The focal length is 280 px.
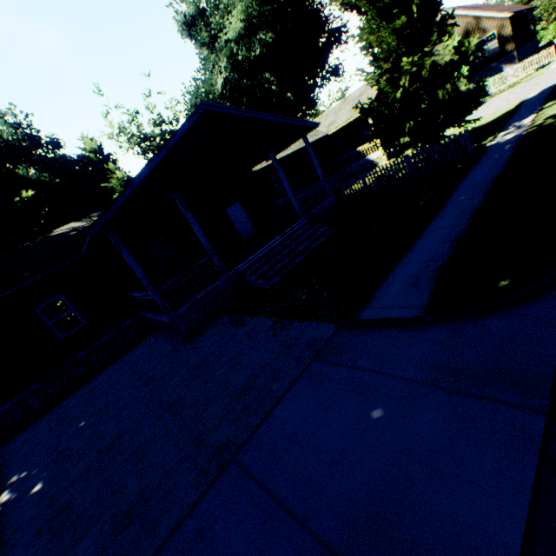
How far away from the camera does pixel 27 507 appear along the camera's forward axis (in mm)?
5801

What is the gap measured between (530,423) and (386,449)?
142 centimetres

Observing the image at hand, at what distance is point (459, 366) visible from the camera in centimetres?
362

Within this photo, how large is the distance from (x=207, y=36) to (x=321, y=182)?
108 feet

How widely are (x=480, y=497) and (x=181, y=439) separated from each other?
4703 mm

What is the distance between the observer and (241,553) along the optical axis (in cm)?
298

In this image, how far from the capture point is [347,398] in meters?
4.06

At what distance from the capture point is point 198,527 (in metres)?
3.52

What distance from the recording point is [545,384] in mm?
2949

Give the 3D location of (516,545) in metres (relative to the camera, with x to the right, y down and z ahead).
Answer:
(1.81, 2.02, 2.11)

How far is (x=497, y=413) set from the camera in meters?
2.94

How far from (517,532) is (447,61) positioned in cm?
1635

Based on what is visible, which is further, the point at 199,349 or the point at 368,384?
the point at 199,349

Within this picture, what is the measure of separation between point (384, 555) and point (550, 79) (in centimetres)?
2868

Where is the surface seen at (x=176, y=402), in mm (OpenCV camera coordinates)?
(-2359, 2906, 6480)

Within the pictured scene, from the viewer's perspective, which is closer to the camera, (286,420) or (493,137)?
(286,420)

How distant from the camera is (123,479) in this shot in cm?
505

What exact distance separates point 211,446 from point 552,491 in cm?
426

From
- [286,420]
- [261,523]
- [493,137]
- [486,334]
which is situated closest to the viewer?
[261,523]

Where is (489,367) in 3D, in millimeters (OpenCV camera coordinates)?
(2595, 1092, 3410)

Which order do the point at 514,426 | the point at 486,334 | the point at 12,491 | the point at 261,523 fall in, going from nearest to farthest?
the point at 514,426, the point at 261,523, the point at 486,334, the point at 12,491

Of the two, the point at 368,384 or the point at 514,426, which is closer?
the point at 514,426

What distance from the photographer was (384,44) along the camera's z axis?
12.8 m
